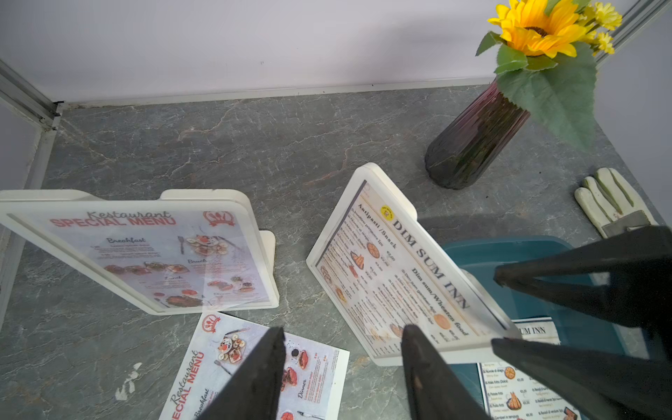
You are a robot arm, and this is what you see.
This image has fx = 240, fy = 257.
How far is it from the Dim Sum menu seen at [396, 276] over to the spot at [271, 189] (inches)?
Roughly 10.7 in
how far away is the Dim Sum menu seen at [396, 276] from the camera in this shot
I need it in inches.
Roughly 8.1 in
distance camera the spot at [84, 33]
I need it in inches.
Roughly 14.4 in
